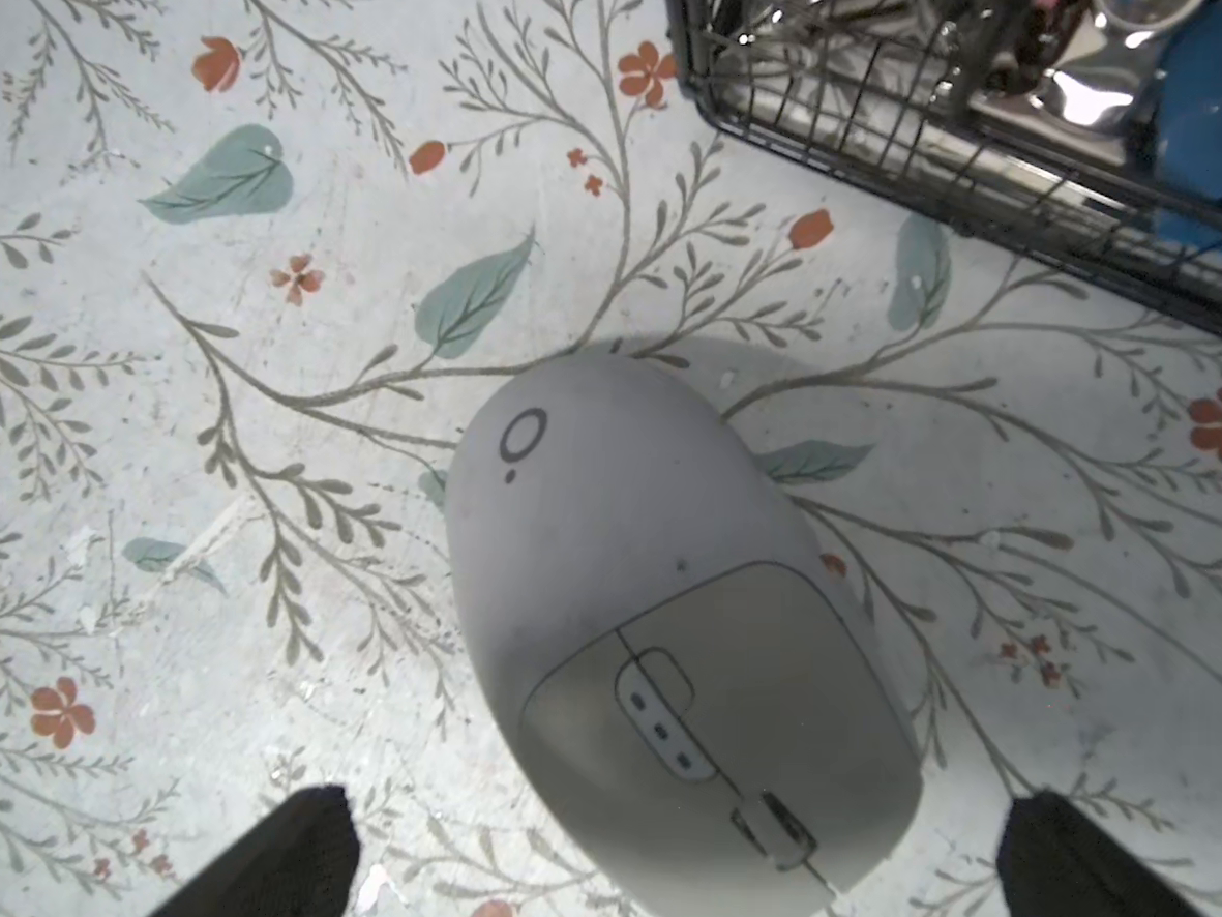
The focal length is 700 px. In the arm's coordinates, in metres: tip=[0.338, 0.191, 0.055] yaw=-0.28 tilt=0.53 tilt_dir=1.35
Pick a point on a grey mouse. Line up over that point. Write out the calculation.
Grey mouse: pixel (679, 651)
Where the gripper would land: (692, 783)
Gap right in the image: about -0.003 m
Gap up in the image: about 0.020 m
Image right, in the arm's axes = (cos(yaw), sin(yaw)) = (cos(-0.28), sin(-0.28)) = (0.961, -0.276)
Image up, in the arm's axes = (-sin(yaw), cos(yaw)) = (0.276, 0.961)
Move = gap right * image right + gap up * image up = -0.003 * (0.961, -0.276) + 0.020 * (0.276, 0.961) = (0.003, 0.020) m
New position = tip + move = (0.338, 0.191) + (0.003, 0.020) = (0.341, 0.211) m
Distance to move = sqrt(0.003^2 + 0.020^2) = 0.02022 m
Lined up to begin with (within 0.02 m)? 0.02022 >= 0.02, so no
